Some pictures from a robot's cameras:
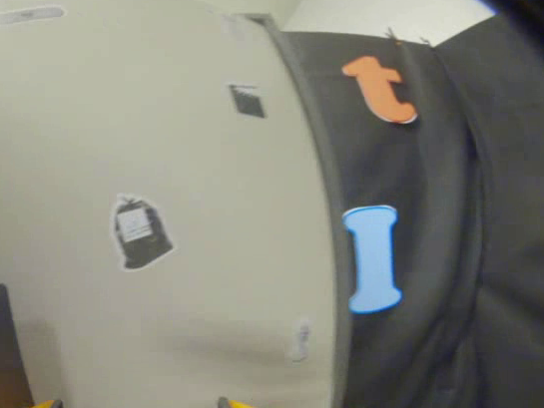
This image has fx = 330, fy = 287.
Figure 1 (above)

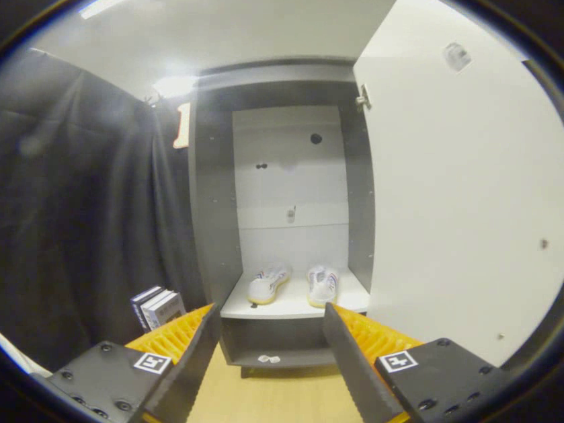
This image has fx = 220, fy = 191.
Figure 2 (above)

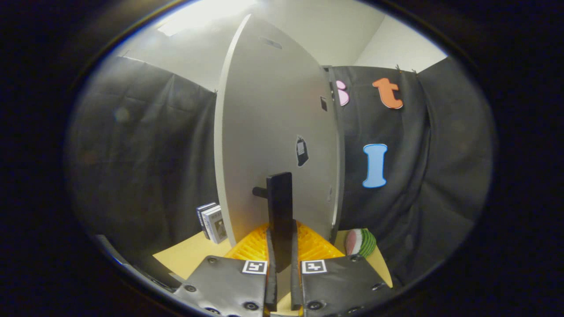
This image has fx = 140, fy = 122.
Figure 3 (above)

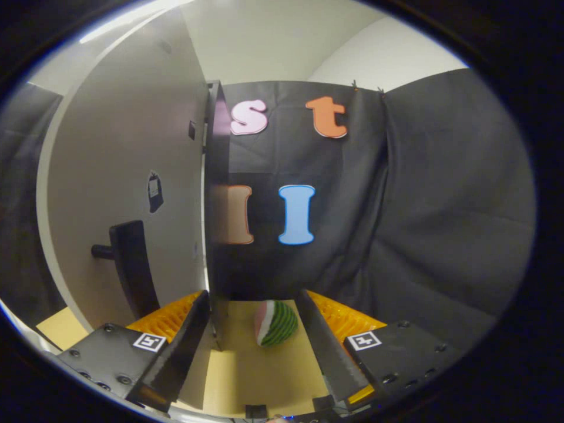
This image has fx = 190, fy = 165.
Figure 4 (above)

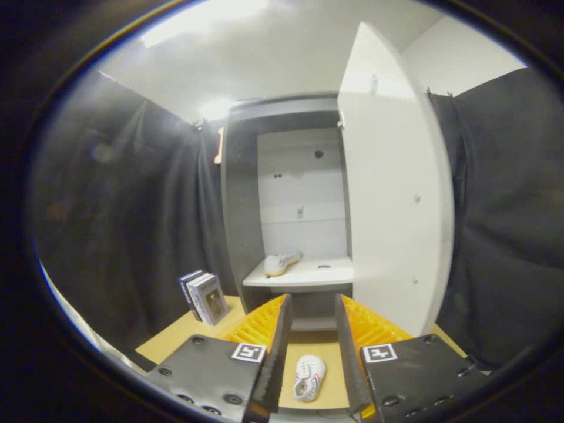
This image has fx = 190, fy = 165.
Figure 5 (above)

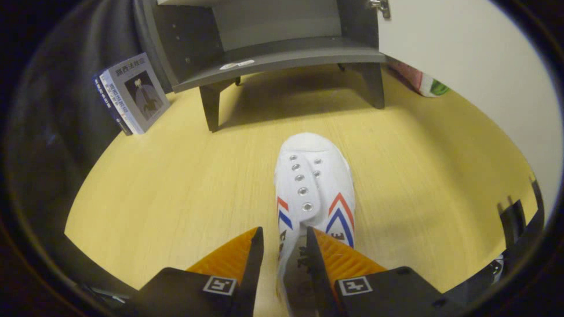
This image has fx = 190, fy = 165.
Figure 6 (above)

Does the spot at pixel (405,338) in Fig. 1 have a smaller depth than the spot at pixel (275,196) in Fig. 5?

nope

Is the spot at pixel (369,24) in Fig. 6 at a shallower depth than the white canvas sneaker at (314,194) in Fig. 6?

nope

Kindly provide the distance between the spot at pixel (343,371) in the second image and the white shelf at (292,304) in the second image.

15.9 inches

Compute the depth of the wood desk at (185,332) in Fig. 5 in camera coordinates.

13.9 inches

